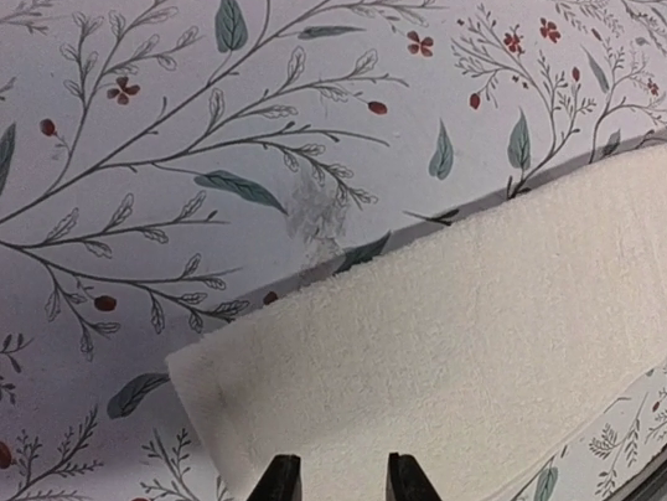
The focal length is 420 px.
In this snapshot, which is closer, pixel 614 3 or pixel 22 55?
pixel 22 55

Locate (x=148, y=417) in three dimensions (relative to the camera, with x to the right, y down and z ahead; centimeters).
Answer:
(-6.7, 6.0, 13.4)

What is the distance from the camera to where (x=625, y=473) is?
19.1 centimetres

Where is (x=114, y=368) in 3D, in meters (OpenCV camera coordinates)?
(-0.078, 0.042, 0.133)

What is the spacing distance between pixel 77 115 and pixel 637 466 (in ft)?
1.148

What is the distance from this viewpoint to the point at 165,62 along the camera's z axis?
0.146 m

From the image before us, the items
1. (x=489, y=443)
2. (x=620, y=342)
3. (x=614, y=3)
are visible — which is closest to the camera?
(x=489, y=443)

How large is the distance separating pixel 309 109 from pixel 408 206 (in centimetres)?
5.5

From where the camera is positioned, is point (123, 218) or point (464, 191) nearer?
point (123, 218)

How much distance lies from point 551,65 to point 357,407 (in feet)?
0.654

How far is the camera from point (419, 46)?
17.4 centimetres

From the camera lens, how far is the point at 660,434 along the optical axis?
20.2cm

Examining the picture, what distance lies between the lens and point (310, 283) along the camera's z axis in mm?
153

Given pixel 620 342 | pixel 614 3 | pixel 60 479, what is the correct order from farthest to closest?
1. pixel 614 3
2. pixel 620 342
3. pixel 60 479

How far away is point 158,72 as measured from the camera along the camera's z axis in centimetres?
14.5

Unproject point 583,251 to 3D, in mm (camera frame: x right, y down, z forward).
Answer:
(122, 0, 182)

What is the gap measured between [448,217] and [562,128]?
0.090m

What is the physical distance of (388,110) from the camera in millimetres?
167

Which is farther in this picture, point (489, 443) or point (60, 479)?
point (489, 443)

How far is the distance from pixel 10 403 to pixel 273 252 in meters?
0.119

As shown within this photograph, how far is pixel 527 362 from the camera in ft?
0.558

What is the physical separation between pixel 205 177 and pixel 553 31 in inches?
8.13

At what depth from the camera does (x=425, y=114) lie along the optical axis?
171 millimetres
